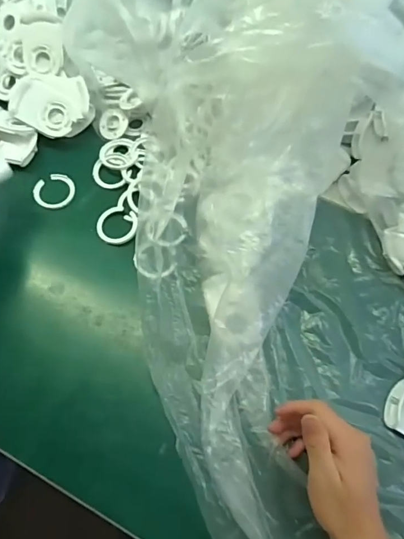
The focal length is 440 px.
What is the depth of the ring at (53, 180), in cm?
57.9
